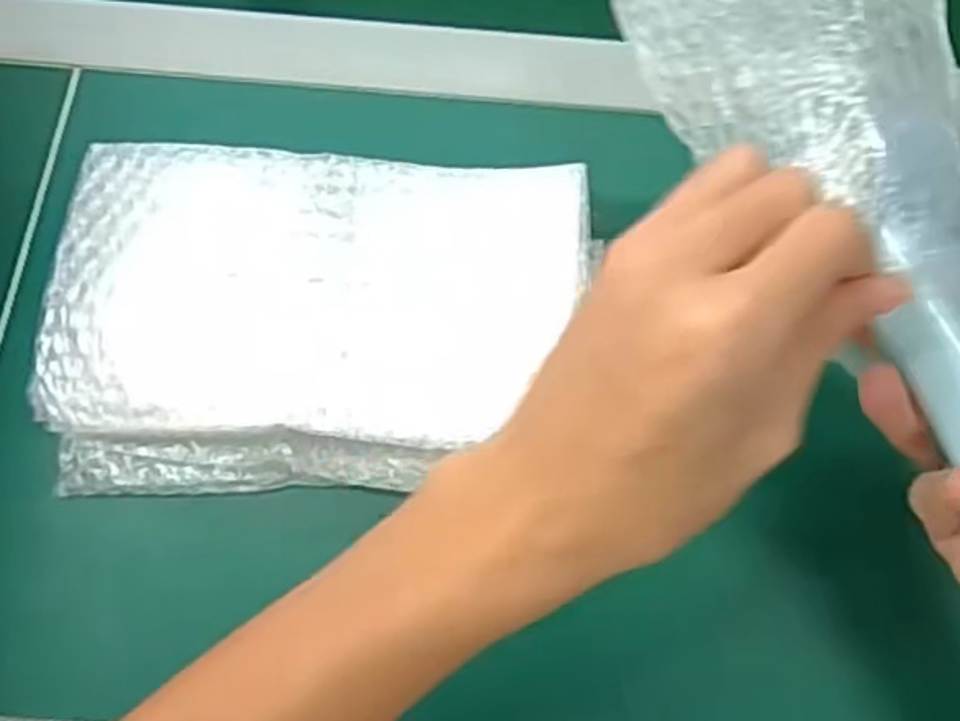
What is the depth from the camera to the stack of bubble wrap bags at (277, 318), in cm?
41.5
